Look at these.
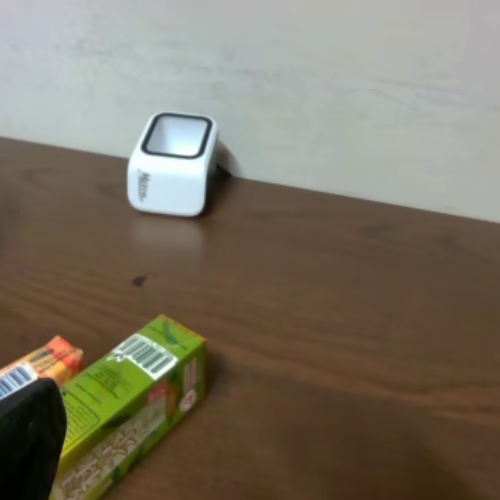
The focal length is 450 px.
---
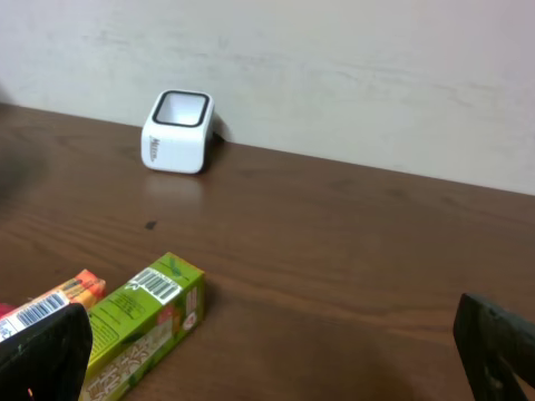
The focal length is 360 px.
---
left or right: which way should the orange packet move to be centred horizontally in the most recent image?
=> Right
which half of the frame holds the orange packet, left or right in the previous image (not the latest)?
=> Left
